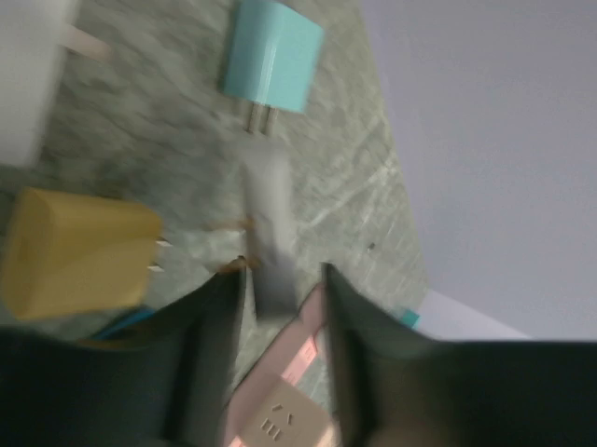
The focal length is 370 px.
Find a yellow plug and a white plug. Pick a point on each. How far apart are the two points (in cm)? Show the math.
Yellow plug: pixel (75, 250), depth ≈ 12.2 cm
White plug: pixel (266, 223), depth ≈ 12.9 cm
Offset in the image plane ≈ 6.4 cm
Depth offset = 12.9 - 12.2 = 0.7 cm
Total distance = √(offset in the image plane² + depth offset²) = √(6.4² + 0.7²) = 6.4 cm
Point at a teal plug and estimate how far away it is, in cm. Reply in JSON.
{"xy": [274, 60], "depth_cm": 16.2}
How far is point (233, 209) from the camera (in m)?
0.220
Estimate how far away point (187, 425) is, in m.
0.076
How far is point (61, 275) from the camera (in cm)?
12.1
